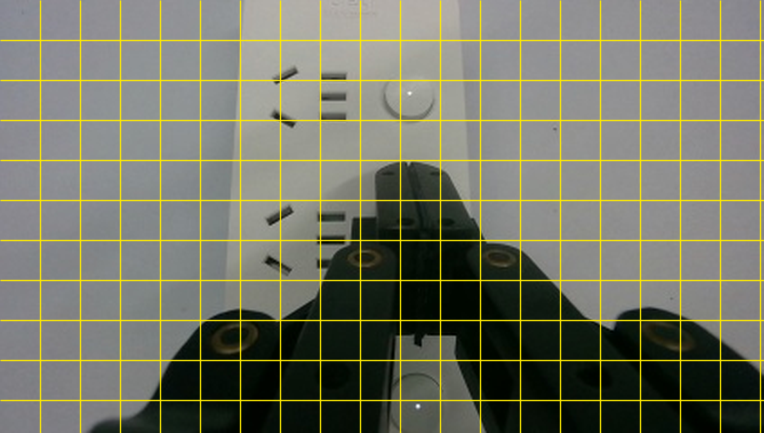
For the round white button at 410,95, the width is 1.4 centimetres.
